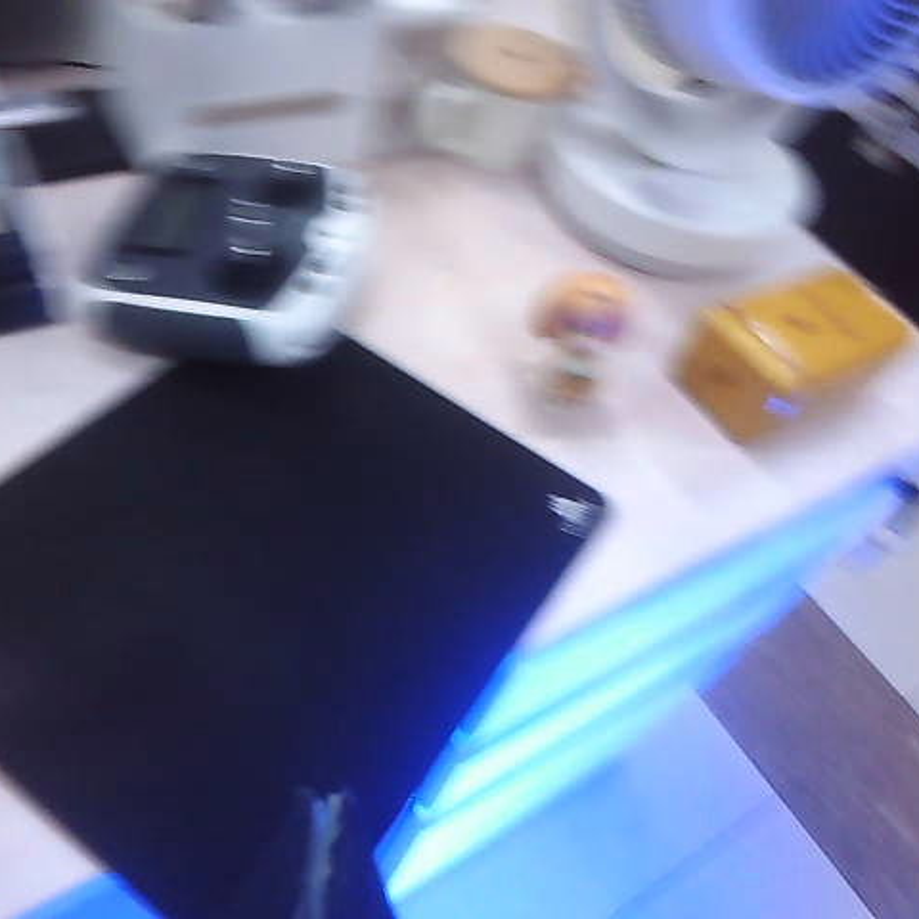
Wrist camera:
<question>By how much should the gripper move forward to bring its tips level with the figurine, in cm?</question>
<answer>40.7 centimetres</answer>
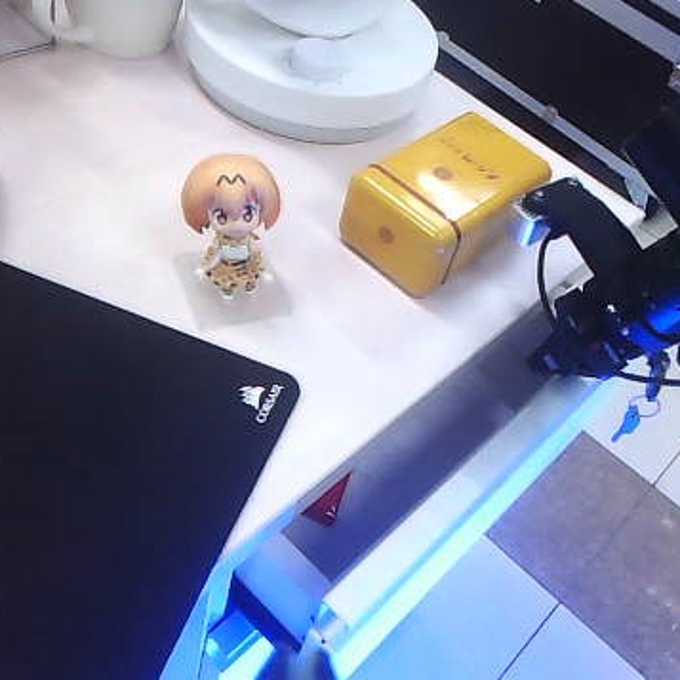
<question>By how much should the gripper move forward to bring its tips level with the small figurine, in cm?</question>
<answer>38.6 centimetres</answer>
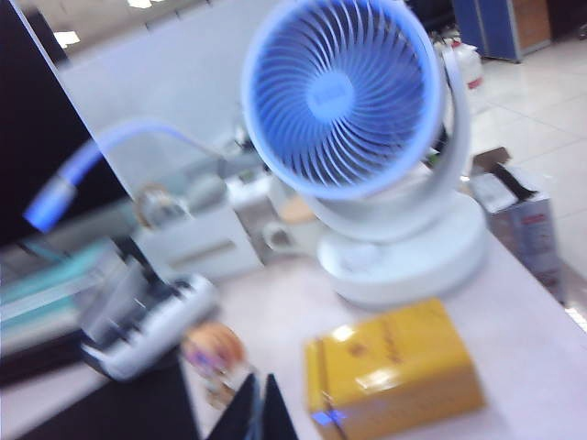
<question>By how much should the gripper move forward to bring its tips level with the fan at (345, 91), in cm?</question>
<answer>33.9 centimetres</answer>
